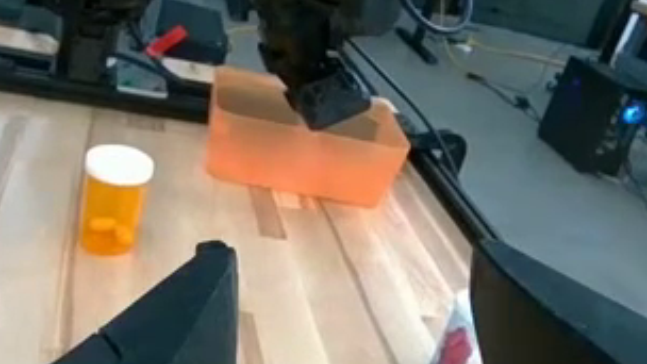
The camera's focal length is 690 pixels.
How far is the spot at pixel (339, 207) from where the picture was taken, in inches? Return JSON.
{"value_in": 25.1}
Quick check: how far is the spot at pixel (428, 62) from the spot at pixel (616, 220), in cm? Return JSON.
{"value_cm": 189.9}
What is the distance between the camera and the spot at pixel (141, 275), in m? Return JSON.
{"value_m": 0.466}
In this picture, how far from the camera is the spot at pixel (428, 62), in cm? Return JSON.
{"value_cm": 460.6}
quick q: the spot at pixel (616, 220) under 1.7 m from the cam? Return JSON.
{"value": false}
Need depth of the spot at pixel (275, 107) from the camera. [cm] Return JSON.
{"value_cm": 69.0}
